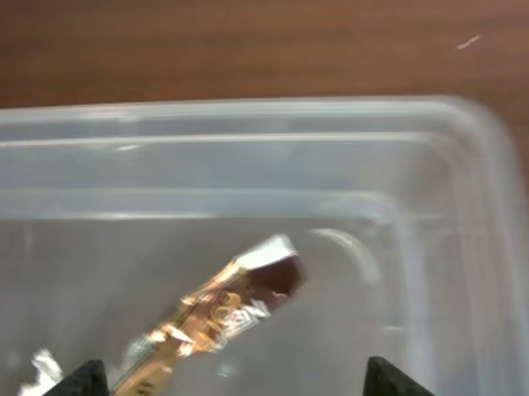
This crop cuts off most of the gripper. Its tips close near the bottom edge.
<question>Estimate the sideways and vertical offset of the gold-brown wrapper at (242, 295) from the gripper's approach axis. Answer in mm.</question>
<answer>2 right, 42 down</answer>
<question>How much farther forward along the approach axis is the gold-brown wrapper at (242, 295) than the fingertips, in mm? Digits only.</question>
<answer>95</answer>
